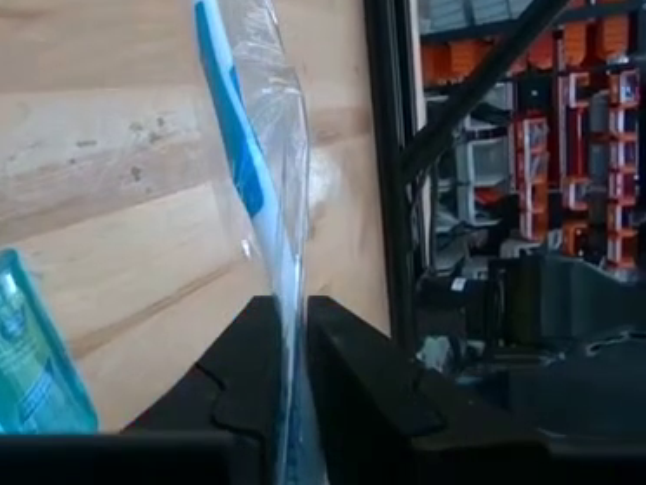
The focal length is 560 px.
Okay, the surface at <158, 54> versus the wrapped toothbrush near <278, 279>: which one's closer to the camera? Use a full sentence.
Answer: When the surface at <158, 54> and the wrapped toothbrush near <278, 279> are compared by distance to the camera, the closer is the wrapped toothbrush near <278, 279>.
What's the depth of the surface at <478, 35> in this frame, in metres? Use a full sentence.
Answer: From the lens, the surface at <478, 35> is about 2.306 metres away.
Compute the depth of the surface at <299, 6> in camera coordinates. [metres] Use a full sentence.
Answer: In this image, the depth of the surface at <299, 6> is roughly 0.358 metres.
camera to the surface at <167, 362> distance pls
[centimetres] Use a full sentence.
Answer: In this image, the depth of the surface at <167, 362> is roughly 23.8 centimetres.
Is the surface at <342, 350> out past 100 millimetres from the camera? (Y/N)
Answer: N.
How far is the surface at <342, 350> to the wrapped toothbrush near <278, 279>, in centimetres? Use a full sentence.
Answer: The estimated distance from the wrapped toothbrush near <278, 279> to the surface at <342, 350> is 2.4 centimetres.
